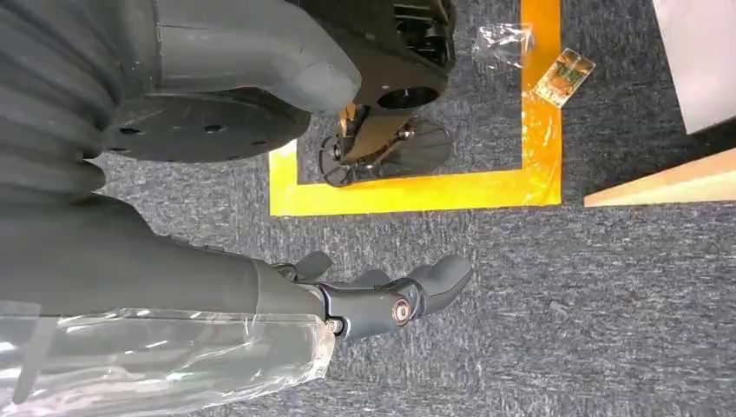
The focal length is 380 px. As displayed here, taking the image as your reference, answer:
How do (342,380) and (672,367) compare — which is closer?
(672,367)

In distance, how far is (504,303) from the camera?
60.7 cm

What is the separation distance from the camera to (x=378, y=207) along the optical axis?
67.4 centimetres

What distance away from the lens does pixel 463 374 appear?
0.622 meters

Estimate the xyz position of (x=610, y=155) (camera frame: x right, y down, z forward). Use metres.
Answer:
(0.368, -0.084, 0.567)

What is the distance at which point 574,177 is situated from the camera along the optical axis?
0.581 m

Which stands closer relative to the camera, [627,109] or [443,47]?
[443,47]

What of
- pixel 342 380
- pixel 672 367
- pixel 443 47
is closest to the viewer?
pixel 443 47

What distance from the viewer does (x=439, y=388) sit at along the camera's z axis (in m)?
0.632

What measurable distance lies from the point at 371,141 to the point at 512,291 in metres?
0.346

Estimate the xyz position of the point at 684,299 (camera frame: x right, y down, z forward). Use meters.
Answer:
(0.454, 0.127, 0.535)

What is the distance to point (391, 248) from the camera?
66.6 centimetres

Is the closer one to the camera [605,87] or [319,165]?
[605,87]

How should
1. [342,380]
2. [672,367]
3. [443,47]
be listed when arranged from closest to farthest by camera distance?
[443,47] → [672,367] → [342,380]

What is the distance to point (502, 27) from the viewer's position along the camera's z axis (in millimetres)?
613

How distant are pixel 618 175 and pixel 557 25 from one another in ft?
0.839

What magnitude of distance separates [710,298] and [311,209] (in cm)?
63.5

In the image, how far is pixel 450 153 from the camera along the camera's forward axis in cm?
63.3

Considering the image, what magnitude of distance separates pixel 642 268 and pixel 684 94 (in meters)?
0.256

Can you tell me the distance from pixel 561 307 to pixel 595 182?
0.199 metres

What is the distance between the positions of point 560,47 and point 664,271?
374 millimetres

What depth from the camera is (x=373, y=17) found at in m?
0.214

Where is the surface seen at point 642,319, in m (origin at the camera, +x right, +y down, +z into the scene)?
(0.404, 0.160, 0.549)
